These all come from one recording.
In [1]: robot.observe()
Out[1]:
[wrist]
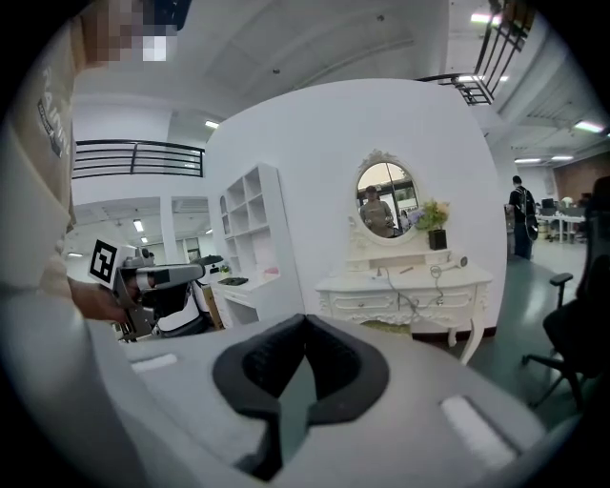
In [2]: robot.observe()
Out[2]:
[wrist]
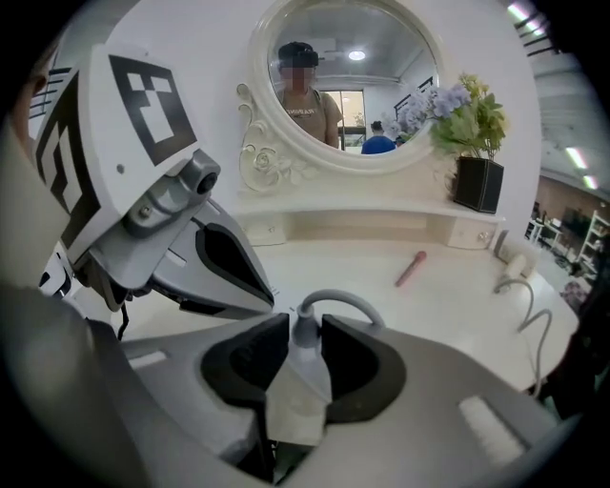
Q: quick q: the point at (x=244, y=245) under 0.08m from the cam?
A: no
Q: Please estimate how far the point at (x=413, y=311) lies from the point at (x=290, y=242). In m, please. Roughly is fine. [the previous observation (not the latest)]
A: approximately 1.3m
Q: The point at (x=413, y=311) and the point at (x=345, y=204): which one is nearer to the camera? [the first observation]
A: the point at (x=413, y=311)
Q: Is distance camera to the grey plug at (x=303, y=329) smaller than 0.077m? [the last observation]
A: no
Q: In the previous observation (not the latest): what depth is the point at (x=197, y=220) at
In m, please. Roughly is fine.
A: approximately 3.7m
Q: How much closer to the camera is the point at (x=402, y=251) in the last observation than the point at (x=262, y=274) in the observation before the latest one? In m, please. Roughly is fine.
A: 1.3m
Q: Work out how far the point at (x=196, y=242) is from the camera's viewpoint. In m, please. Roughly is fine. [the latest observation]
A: approximately 0.1m
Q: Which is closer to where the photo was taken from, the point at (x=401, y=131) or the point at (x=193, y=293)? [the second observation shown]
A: the point at (x=193, y=293)
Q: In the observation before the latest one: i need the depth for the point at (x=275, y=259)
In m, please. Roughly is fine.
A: approximately 1.4m
